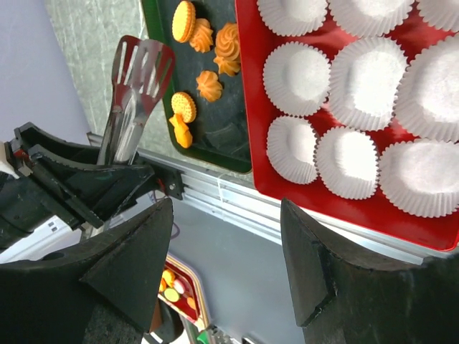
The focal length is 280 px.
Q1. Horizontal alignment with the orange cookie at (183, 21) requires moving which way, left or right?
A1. left

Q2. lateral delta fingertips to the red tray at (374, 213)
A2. right: 14 cm

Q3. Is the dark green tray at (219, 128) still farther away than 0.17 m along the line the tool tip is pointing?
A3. yes

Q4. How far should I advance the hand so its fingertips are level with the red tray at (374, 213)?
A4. 7 cm

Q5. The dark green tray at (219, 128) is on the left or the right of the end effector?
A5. left

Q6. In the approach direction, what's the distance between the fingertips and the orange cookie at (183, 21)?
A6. 28 cm

